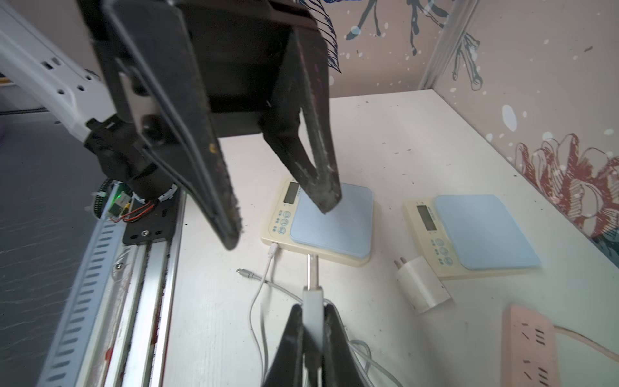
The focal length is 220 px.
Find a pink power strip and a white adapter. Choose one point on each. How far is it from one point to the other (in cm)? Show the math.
Pink power strip: pixel (529, 366), depth ≈ 25.3 cm
White adapter: pixel (424, 291), depth ≈ 27.6 cm
Difference across the image ≈ 13.3 cm
Depth difference = 27.6 − 25.3 = 2.3 cm
Straight-line distance = √(difference across the image² + depth difference²) = √(13.3² + 2.3²) = 13.5 cm
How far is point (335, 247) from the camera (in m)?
0.322
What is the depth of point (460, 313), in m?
0.310
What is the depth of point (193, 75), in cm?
7.3
